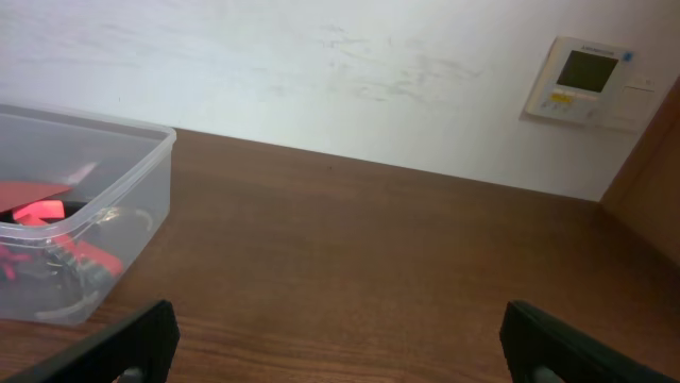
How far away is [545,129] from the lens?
2.012 feet

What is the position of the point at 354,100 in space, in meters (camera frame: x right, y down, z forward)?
(0.030, -0.153, 0.589)

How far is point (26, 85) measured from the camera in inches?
22.61

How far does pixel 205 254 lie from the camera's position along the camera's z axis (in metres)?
0.35

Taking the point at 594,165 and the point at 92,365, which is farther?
the point at 594,165

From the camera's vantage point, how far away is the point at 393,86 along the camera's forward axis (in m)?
0.58

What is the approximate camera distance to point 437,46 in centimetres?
54.7

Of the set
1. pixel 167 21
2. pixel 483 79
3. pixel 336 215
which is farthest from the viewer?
pixel 483 79

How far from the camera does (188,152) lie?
536mm

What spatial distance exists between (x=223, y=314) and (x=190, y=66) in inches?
17.08

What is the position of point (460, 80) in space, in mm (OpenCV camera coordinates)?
(206, -183, 572)

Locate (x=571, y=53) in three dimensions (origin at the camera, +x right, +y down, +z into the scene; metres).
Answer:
(0.374, -0.218, 0.544)

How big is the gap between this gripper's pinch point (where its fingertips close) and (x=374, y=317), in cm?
24.2

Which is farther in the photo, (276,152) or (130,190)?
(276,152)

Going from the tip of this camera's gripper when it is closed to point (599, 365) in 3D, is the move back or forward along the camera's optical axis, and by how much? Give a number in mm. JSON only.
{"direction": "back", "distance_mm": 35}

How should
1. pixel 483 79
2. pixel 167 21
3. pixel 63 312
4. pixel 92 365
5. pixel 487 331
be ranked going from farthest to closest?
pixel 483 79 > pixel 167 21 > pixel 487 331 > pixel 63 312 > pixel 92 365

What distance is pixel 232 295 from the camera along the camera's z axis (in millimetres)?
311

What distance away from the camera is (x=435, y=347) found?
11.96 inches

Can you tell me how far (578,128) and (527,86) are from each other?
133 mm

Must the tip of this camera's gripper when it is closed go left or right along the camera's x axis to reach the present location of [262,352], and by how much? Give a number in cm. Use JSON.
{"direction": "left", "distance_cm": 5.8}

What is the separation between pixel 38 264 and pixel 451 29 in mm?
570

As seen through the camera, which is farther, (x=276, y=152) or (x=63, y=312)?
(x=276, y=152)

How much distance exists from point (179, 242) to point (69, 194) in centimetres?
14.4

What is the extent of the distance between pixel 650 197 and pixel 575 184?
0.11m

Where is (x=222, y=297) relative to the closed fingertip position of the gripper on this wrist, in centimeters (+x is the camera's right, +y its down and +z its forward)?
(-10.2, 6.1, 21.3)

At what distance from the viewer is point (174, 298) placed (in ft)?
0.97

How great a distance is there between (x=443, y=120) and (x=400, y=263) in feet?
1.03
